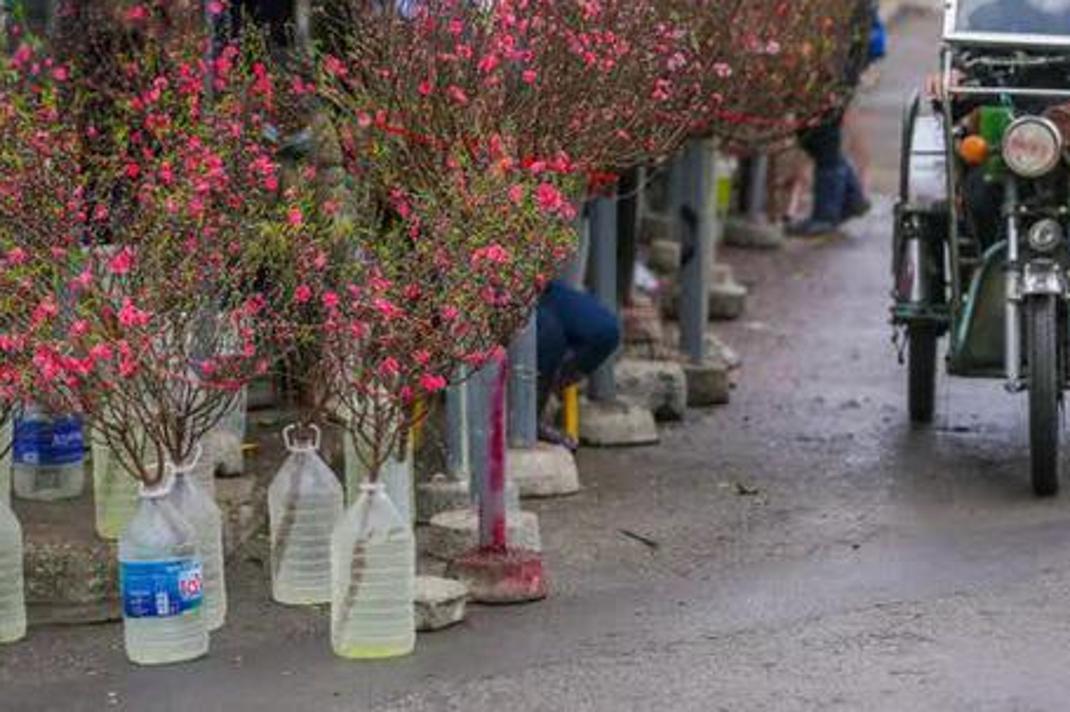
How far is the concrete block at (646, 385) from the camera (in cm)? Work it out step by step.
Opposite edges: (616, 388), (687, 388)
Physical size ≈ 28.9 cm
Apparent size = 687 − 616 = 71 px
Focal length ≈ 2860 px
Depth = focal length × physical size / apparent size = 2860 × 28.9 / 71 = 1164.1 cm
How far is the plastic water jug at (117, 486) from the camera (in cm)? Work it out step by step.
Opposite edges: (97, 432), (104, 540)
Physical size ≈ 32.6 cm
Apparent size = √((104 − 97)² + (540 − 432)²) = 108 px
Depth = focal length × physical size / apparent size = 2860 × 32.6 / 108 = 863.3 cm
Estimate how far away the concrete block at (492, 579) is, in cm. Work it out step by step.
Opposite edges: (449, 574), (545, 574)
Physical size ≈ 28.5 cm
Apparent size = 545 − 449 = 96 px
Depth = focal length × physical size / apparent size = 2860 × 28.5 / 96 = 849.1 cm
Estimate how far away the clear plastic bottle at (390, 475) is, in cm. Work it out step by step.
Opposite edges: (408, 442), (408, 523)
Physical size ≈ 24.8 cm
Apparent size = 523 − 442 = 81 px
Depth = focal length × physical size / apparent size = 2860 × 24.8 / 81 = 875.7 cm
